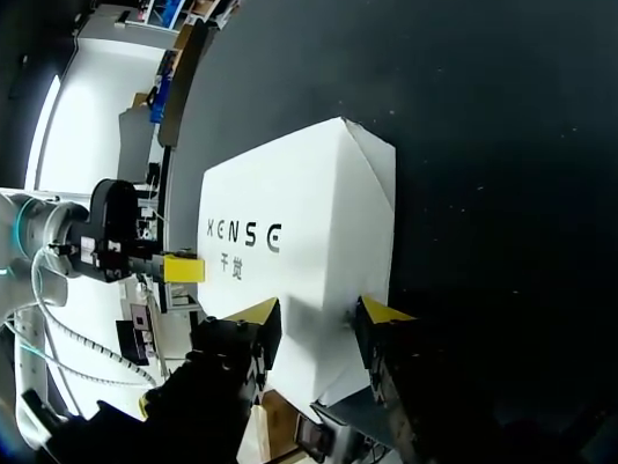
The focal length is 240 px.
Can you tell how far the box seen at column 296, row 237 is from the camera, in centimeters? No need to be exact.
12 centimeters

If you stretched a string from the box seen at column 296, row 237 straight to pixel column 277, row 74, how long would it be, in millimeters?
198 millimeters

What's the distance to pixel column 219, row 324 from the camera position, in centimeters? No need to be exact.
8 centimeters

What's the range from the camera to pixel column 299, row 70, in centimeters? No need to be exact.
19 centimeters

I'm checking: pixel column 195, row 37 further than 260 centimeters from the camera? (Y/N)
N

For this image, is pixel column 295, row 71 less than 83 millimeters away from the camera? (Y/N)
N

